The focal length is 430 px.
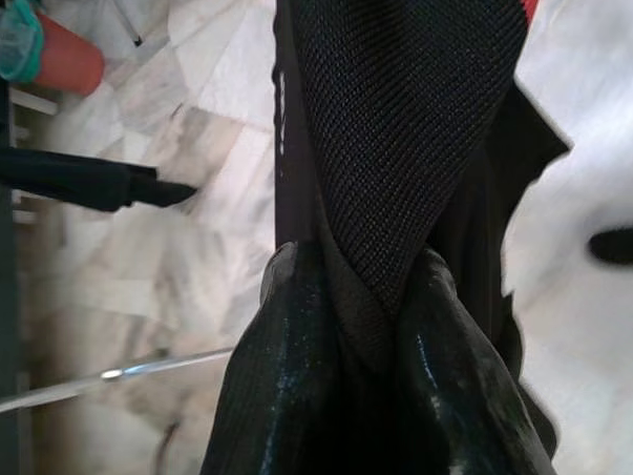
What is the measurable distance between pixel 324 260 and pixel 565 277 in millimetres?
792

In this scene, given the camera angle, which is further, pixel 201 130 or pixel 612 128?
pixel 201 130

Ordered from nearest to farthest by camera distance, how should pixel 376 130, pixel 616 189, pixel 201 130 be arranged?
pixel 376 130
pixel 616 189
pixel 201 130

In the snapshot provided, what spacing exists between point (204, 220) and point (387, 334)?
1.154 metres

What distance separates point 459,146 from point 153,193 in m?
1.063

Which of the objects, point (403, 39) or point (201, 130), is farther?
point (201, 130)

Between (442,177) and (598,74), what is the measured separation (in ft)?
2.834

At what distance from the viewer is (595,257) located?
70.6 cm

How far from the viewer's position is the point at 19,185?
88.6cm

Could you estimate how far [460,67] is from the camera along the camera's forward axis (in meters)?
0.063

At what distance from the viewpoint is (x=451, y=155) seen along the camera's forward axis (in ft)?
0.207

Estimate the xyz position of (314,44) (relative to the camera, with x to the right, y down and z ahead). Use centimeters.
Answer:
(0.0, -3.0, 6.4)

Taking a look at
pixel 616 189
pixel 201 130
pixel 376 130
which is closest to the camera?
pixel 376 130

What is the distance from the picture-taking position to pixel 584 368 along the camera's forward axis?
2.315 feet

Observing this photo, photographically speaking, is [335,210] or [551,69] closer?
[335,210]

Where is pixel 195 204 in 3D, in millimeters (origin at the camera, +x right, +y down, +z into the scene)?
(-340, -94, 1192)

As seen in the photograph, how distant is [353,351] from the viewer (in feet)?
0.206

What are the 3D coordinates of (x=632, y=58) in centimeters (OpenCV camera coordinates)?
(53.7, -30.4, 70.6)

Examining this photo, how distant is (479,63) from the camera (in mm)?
63

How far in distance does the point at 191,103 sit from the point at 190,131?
0.086m

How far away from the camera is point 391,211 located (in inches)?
2.42

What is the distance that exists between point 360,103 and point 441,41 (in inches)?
0.62

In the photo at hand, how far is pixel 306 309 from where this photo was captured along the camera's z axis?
6.2 cm
